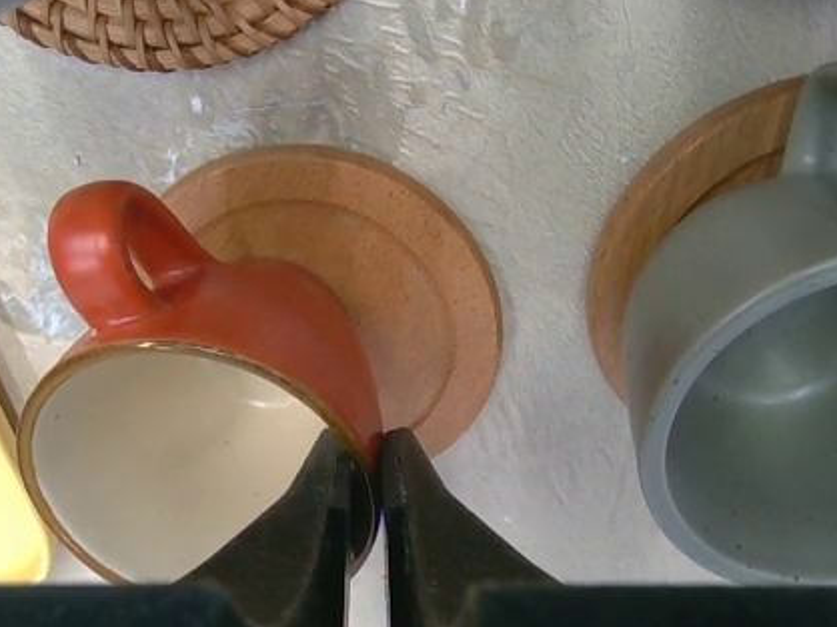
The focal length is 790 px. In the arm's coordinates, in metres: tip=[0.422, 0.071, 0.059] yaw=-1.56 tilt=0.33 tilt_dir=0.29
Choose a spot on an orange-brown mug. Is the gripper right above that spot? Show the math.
Orange-brown mug: pixel (185, 413)
Where the gripper would land: (385, 334)
Error right in the picture ≈ -0.041 m
Error up in the picture ≈ -0.007 m
Picture right, in the arm's axes = (cos(yaw), sin(yaw)) = (cos(-1.56), sin(-1.56)) = (0.011, -1.000)
Picture up, in the arm's axes = (-sin(yaw), cos(yaw)) = (1.000, 0.011)
Move = error right × picture right + error up × picture up = -0.041 × (0.011, -1.000) + (-0.007) × (1.000, 0.011) = (-0.007, 0.041) m
Target = tip + move = (0.422, 0.071) + (-0.007, 0.041) = (0.415, 0.112) m
Distance to move = √((-0.007)² + 0.041²) = 0.042 m
Lined up (within 0.02 m)? 0.042 ≥ 0.02, so no
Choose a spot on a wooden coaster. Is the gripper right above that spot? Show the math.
Wooden coaster: pixel (323, 209)
Where the gripper would land: (385, 334)
Error right in the picture ≈ -0.014 m
Error up in the picture ≈ 0.030 m
Picture right, in the arm's axes = (cos(yaw), sin(yaw)) = (cos(-1.56), sin(-1.56)) = (0.011, -1.000)
Picture up, in the arm's axes = (-sin(yaw), cos(yaw)) = (1.000, 0.011)
Move = error right × picture right + error up × picture up = -0.014 × (0.011, -1.000) + 0.030 × (1.000, 0.011) = (0.030, 0.014) m
Target = tip + move = (0.422, 0.071) + (0.030, 0.014) = (0.452, 0.085) m
Distance to move = √(0.030² + 0.014²) = 0.033 m
Lined up (within 0.02 m)? 0.033 ≥ 0.02, so no
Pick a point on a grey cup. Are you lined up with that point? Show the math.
Grey cup: pixel (811, 333)
Where the gripper would land: (385, 334)
Error right in the picture ≈ 0.089 m
Error up in the picture ≈ 0.011 m
Picture right, in the arm's axes = (cos(yaw), sin(yaw)) = (cos(-1.56), sin(-1.56)) = (0.011, -1.000)
Picture up, in the arm's axes = (-sin(yaw), cos(yaw)) = (1.000, 0.011)
Move = error right × picture right + error up × picture up = 0.089 × (0.011, -1.000) + 0.011 × (1.000, 0.011) = (0.012, -0.089) m
Target = tip + move = (0.422, 0.071) + (0.012, -0.089) = (0.434, -0.018) m
Distance to move = √(0.012² + (-0.089)²) = 0.090 m
Lined up (within 0.02 m)? 0.090 ≥ 0.02, so no
